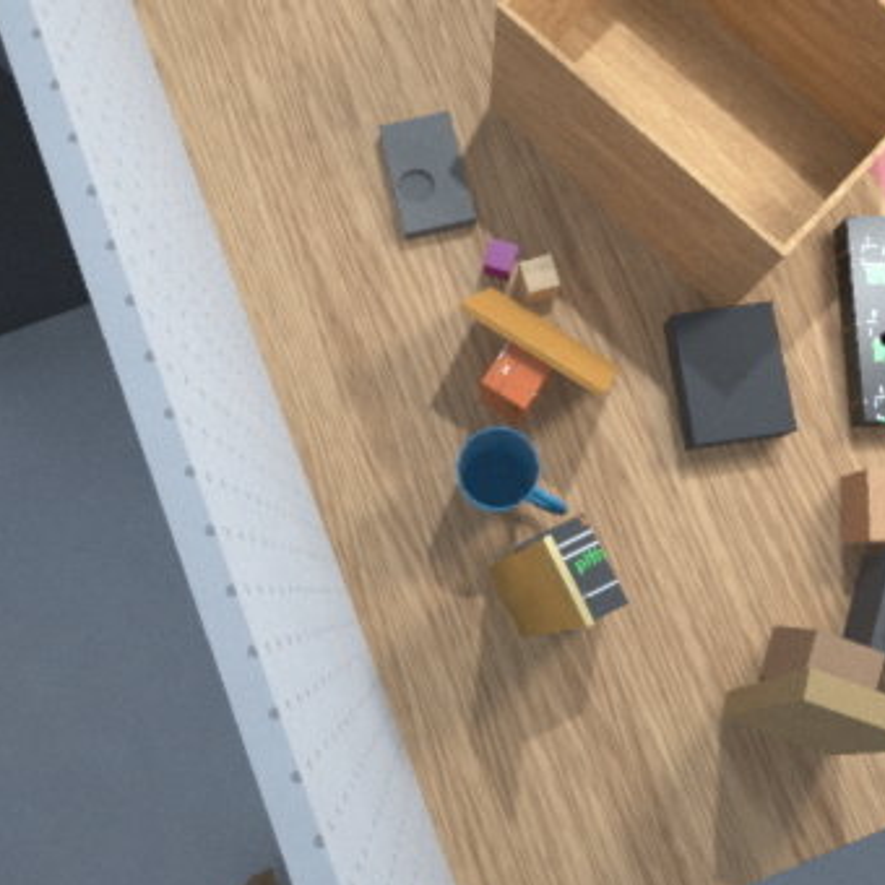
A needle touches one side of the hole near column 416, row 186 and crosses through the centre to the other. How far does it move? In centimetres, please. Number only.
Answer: 3.8
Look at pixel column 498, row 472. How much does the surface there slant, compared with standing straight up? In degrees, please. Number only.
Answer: 90
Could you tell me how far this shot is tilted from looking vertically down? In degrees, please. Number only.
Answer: 9
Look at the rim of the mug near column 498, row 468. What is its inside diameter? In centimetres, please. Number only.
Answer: 7.3
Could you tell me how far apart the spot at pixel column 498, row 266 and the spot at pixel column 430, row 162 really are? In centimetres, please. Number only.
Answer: 13.4
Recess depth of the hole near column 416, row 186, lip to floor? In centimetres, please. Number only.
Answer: 0.6
